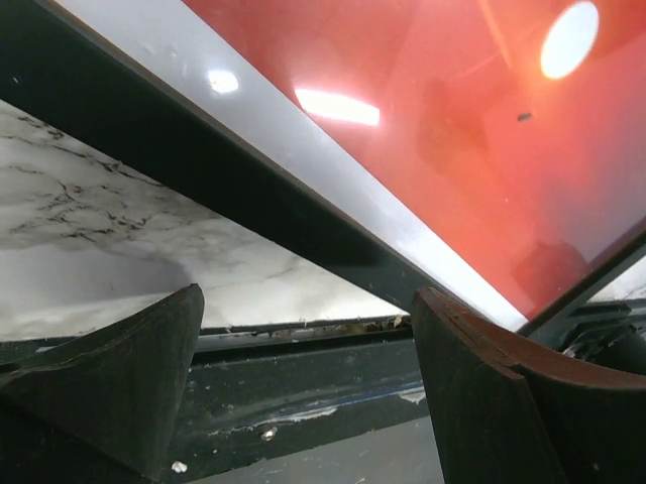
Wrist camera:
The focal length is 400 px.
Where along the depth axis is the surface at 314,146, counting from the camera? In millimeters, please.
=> I'd say 136 millimeters.
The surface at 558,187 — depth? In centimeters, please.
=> 19.7 centimeters, roughly.
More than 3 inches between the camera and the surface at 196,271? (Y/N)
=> Y.
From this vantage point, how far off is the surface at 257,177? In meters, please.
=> Approximately 0.134 meters.
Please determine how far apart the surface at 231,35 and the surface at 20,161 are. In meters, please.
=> Estimated: 0.065 meters.
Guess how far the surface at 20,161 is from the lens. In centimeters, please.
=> Depth: 10.3 centimeters.
